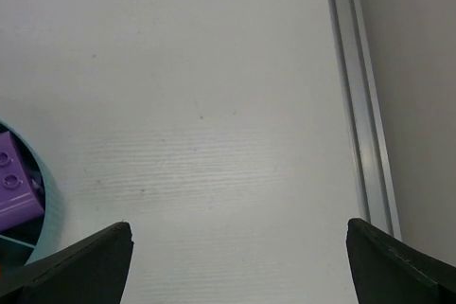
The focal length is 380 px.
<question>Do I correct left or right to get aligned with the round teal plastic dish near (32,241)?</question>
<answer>left</answer>
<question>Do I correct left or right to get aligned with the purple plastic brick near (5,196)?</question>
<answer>left</answer>
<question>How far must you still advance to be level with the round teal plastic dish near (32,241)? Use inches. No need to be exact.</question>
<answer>about 2 in</answer>
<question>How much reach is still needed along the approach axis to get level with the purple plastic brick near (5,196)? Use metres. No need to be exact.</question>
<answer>about 0.06 m</answer>
